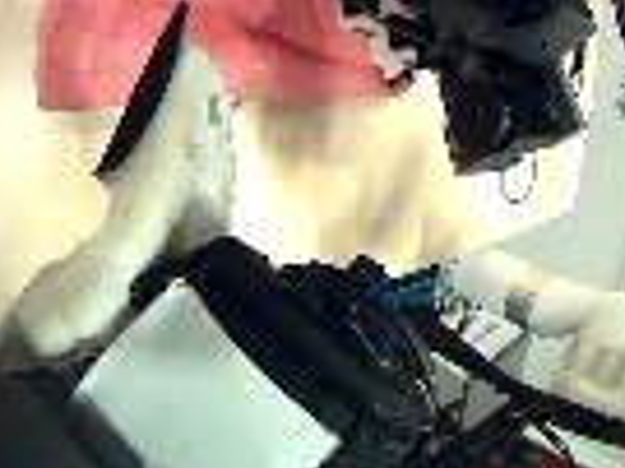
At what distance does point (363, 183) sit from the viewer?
374 mm

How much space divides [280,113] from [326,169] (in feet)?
0.244

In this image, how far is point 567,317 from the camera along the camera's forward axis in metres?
0.420

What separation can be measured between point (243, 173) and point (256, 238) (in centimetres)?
6.4

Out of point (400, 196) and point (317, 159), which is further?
point (400, 196)

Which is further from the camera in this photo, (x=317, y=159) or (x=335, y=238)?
(x=335, y=238)

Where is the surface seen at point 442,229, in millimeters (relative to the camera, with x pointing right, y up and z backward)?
(171, 0, -468)

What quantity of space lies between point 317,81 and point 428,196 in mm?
225

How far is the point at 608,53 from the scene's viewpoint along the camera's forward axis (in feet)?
2.565

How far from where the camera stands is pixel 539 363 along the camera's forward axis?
1.399m

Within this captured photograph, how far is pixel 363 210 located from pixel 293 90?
164mm

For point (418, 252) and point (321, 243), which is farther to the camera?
point (418, 252)

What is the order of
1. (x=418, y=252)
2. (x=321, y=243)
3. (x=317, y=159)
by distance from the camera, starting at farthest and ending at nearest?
(x=418, y=252), (x=321, y=243), (x=317, y=159)

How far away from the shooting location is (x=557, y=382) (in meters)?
0.425

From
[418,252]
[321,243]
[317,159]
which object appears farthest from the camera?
[418,252]

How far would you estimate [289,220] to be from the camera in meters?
0.353

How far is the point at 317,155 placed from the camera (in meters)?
0.335

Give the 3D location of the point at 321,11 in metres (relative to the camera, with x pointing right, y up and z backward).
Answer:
(-0.002, 0.163, -0.234)

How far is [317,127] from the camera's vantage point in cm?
32.2

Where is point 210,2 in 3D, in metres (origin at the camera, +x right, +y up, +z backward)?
(-0.078, 0.142, -0.204)

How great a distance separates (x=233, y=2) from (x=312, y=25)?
0.208ft

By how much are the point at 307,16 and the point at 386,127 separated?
0.522ft

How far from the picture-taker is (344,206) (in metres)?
0.376
